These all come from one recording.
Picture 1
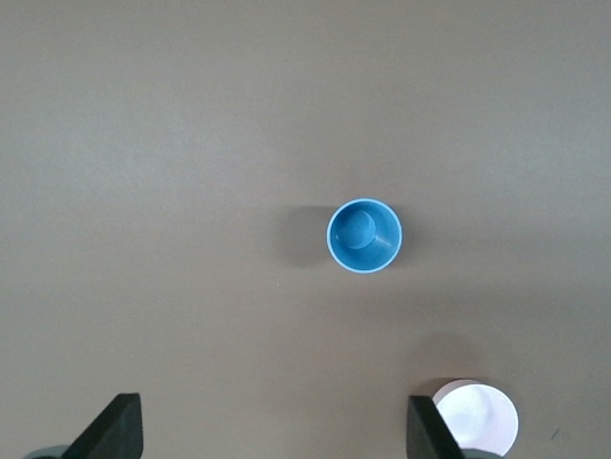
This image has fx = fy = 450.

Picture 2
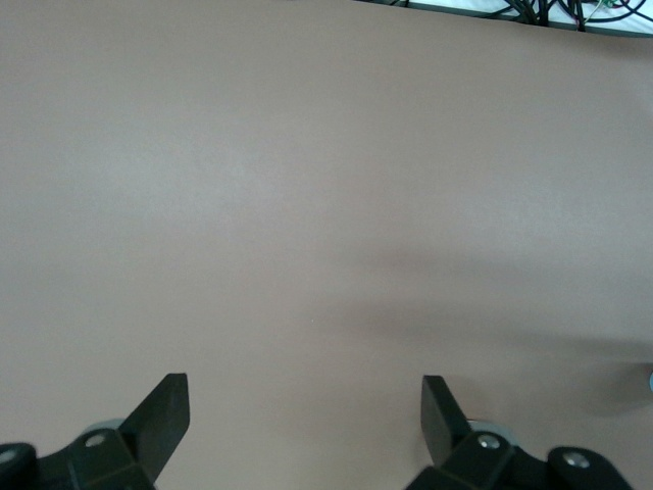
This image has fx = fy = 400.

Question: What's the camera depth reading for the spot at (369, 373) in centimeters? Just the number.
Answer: 60.6

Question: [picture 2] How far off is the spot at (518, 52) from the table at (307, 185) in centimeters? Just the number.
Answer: 36.7

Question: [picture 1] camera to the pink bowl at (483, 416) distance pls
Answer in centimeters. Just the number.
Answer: 61.8

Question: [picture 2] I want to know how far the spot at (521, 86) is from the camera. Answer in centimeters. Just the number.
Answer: 58.2

